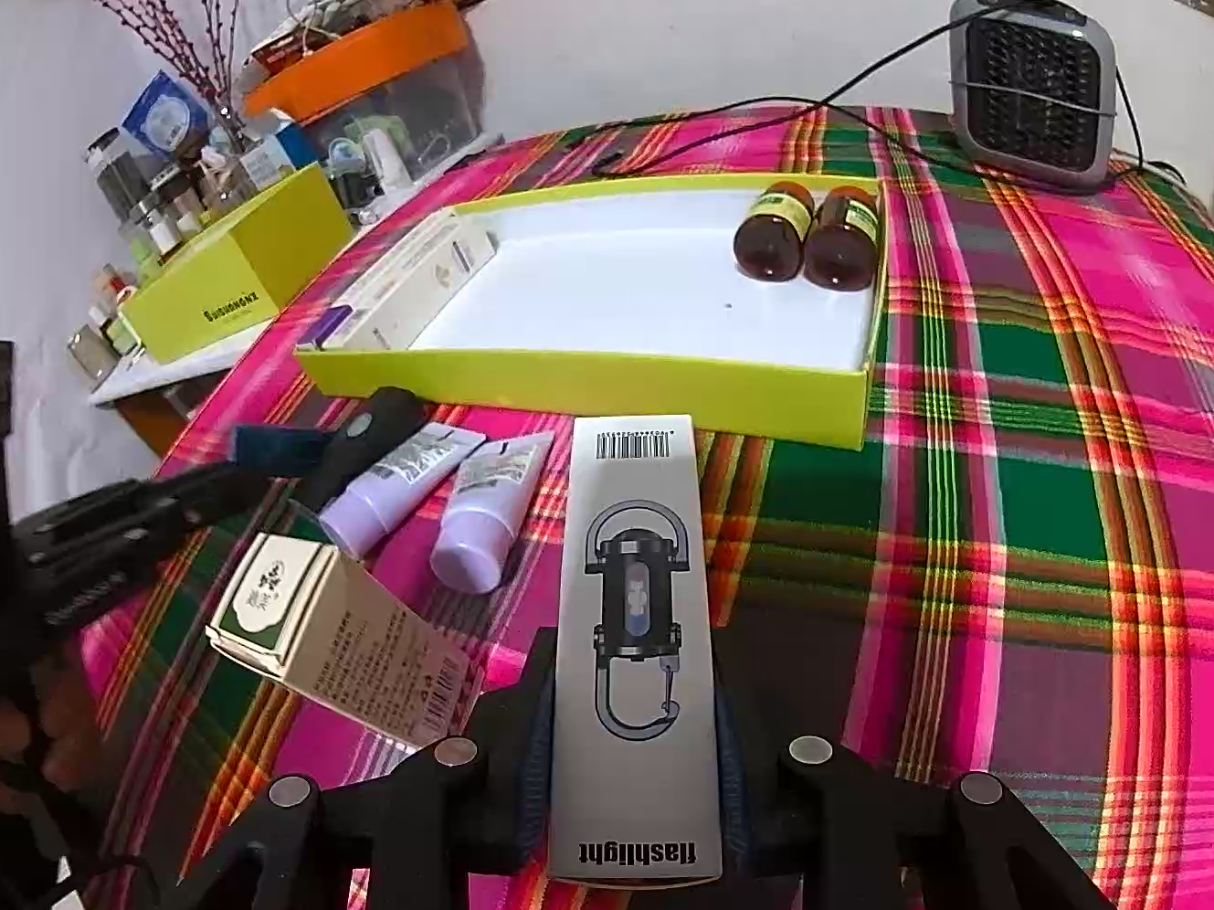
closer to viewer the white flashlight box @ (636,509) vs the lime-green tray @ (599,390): white flashlight box
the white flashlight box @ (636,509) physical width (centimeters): 3.0
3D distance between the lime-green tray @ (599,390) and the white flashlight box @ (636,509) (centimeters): 8.3
